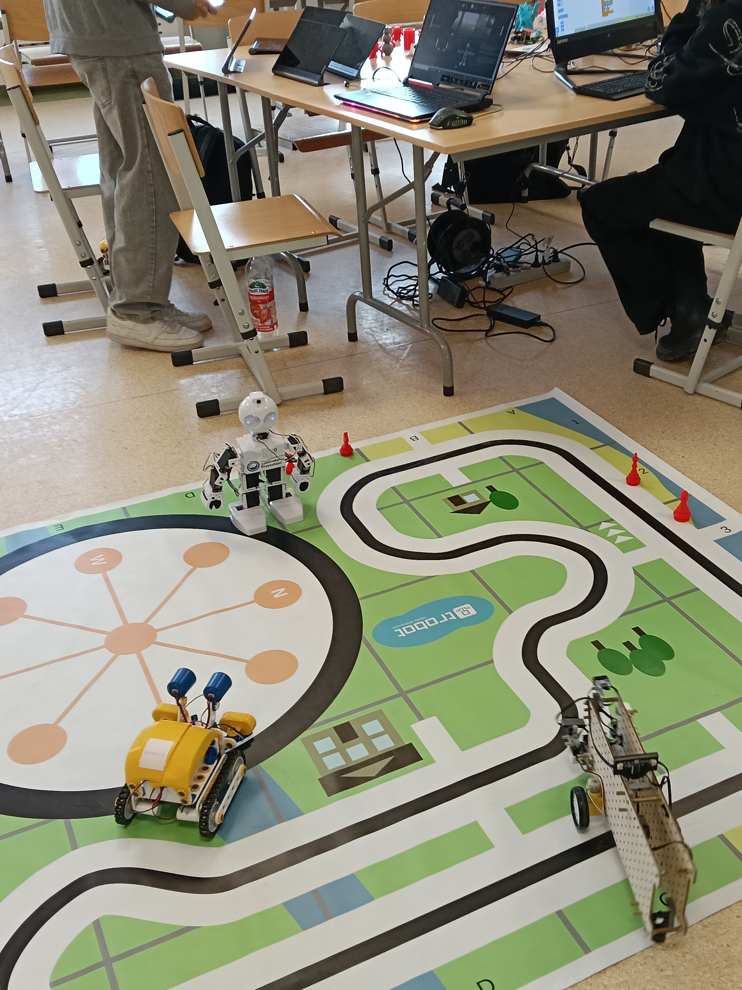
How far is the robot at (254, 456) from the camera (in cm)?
230.4
